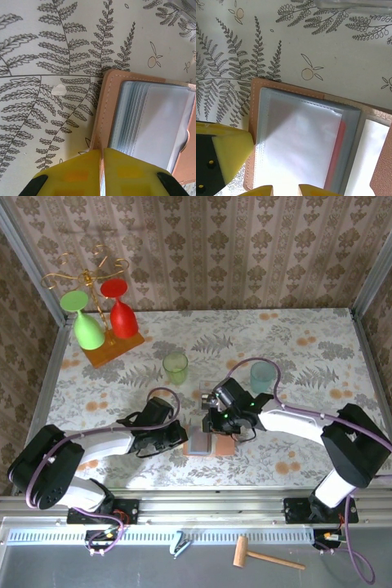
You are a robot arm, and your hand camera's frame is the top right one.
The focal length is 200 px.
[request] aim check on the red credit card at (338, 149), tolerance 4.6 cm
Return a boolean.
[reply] true
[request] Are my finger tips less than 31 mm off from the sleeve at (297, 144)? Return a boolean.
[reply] false
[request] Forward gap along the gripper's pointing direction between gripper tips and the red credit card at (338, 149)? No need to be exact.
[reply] approximately 3 cm
